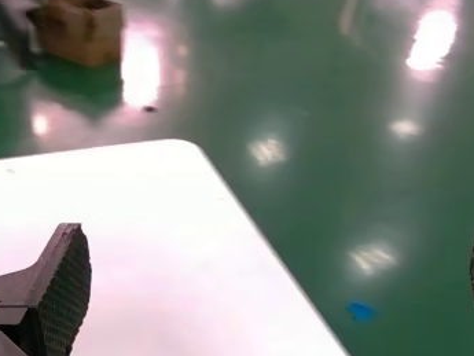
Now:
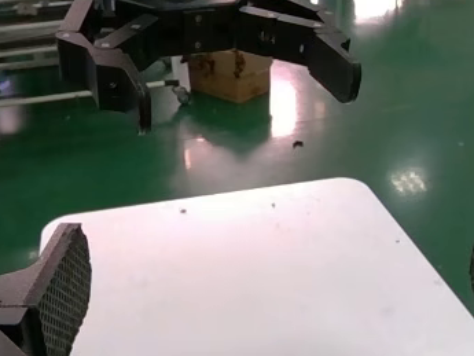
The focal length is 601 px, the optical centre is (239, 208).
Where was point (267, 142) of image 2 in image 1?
[118, 107]
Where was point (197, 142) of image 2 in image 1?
[46, 105]
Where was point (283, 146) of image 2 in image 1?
[135, 111]
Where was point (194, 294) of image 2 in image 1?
[18, 256]
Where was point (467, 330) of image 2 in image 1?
[283, 282]
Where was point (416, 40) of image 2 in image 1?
[271, 12]
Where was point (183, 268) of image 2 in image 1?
[8, 230]
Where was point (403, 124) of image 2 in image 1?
[254, 93]
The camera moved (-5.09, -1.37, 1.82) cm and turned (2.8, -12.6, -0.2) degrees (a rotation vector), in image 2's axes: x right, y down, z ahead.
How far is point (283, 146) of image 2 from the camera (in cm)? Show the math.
In image 1: (135, 111)
Lens distortion: small
With the camera's turn undone = (135, 111) rotated by (-2.8, 12.6, 0.2) degrees = (269, 142)
Disparity in x = 269 − 283 = -14 px
Pixels from centre = 269 − 239 = 30 px
Depth = (focal length × move right − pixels from centre × move ahead) ÷ disparity = (601 × (-5.09) − 30 × 1.82) ÷ (-14) = (-3059.09 − 54.6) ÷ (-14) = -3113.69 ÷ (-14) = 222.4 cm
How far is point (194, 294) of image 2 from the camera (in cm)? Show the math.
In image 1: (18, 256)
Lens distortion: small
With the camera's turn undone = (18, 256) rotated by (-2.8, 12.6, 0.2) degrees = (158, 282)
Disparity in x = 158 − 194 = -36 px
Pixels from centre = 158 − 239 = -81 px
Depth = (focal length × move right − pixels from centre × move ahead) ÷ disparity = (601 × (-5.09) − (-81) × 1.82) ÷ (-36) = (-3059.09 − (-147.42)) ÷ (-36) = -2911.67 ÷ (-36) = 80.9 cm
